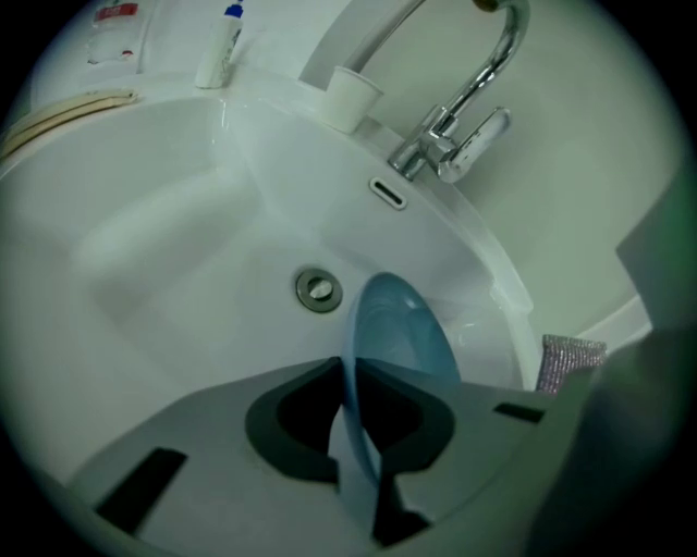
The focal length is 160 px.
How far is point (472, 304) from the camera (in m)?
0.249
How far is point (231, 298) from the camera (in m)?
0.155
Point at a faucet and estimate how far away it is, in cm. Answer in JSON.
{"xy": [431, 144], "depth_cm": 15.2}
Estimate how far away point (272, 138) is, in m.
0.166
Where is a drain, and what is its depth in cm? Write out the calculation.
Position in the image: (318, 288)
Edge pixels: (301, 273), (335, 307)
Apparent size = √((335 - 301)² + (307 - 273)²) = 48 px
Physical size ≈ 6.4 cm
Depth = focal length · physical size / apparent size = 160 · 6.4 / 48 = 21.3 cm
